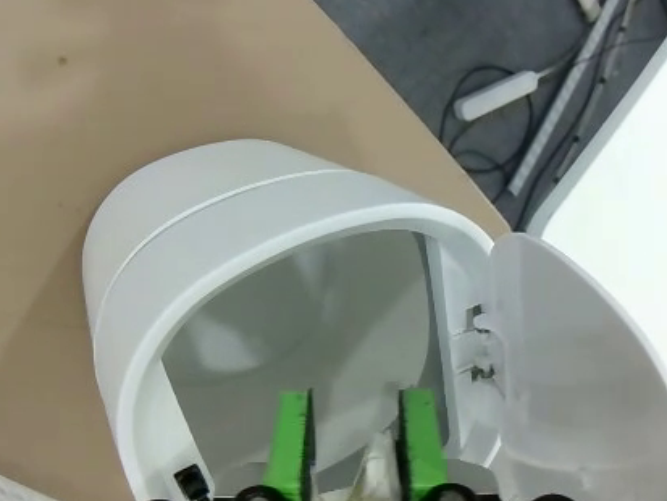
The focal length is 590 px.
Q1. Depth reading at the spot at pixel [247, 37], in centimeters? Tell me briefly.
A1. Somewhere near 25.6 centimeters.

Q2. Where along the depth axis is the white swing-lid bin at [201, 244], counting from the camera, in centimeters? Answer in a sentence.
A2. The depth is 15.2 centimeters.

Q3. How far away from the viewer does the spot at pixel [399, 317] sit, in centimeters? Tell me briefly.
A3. 25.0 centimeters.

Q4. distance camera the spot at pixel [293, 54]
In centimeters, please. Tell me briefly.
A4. Somewhere near 26.8 centimeters.

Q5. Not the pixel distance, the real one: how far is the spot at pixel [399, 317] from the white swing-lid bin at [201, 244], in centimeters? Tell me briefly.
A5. approx 12.0 centimeters

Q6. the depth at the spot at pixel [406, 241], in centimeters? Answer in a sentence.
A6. It's about 22.6 centimeters away.

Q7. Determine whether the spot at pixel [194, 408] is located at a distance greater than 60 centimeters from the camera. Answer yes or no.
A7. no

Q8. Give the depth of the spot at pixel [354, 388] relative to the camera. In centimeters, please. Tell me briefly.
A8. 27.8 centimeters from the camera.

